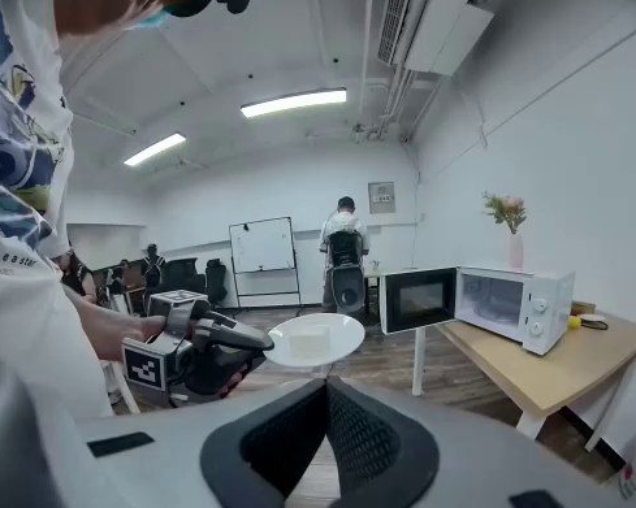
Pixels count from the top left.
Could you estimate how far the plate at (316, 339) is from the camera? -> about 25.0 centimetres
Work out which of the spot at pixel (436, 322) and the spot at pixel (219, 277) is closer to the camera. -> the spot at pixel (436, 322)
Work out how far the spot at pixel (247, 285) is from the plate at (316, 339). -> about 361.0 centimetres
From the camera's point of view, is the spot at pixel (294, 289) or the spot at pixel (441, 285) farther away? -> the spot at pixel (294, 289)
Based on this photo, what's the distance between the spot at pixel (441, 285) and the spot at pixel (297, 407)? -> about 85.0 centimetres
